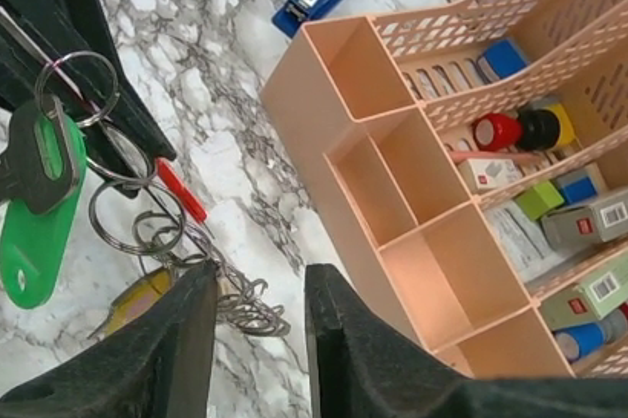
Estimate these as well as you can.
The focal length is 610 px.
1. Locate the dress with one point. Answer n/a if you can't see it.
n/a
2. peach slotted organizer visible?
yep
